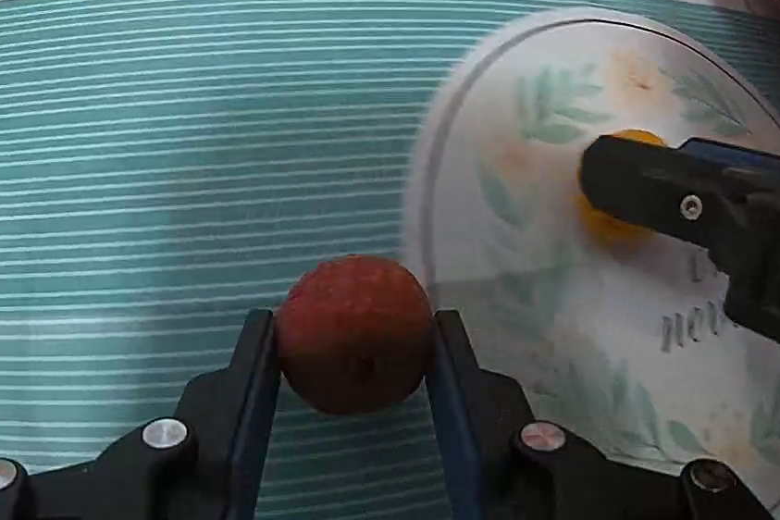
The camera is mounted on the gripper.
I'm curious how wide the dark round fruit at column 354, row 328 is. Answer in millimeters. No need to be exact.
31mm or so.

